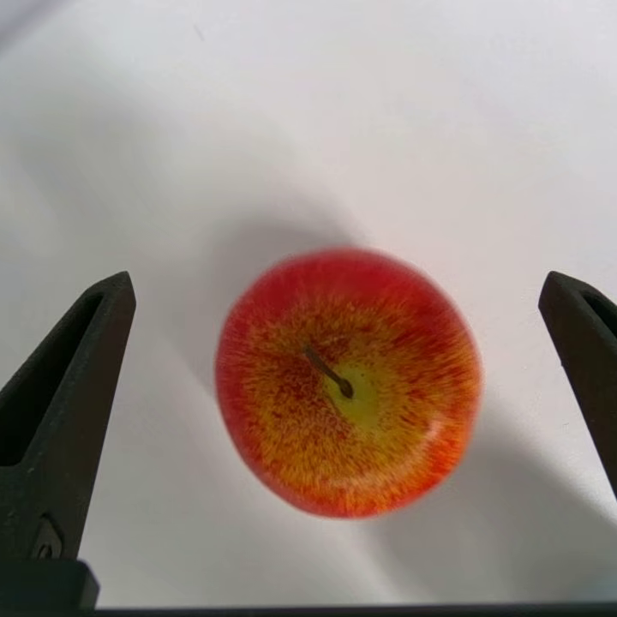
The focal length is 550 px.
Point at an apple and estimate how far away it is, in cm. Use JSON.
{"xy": [350, 365], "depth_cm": 15.1}
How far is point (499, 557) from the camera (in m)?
0.207
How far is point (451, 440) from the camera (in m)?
0.149
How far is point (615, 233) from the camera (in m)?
0.217
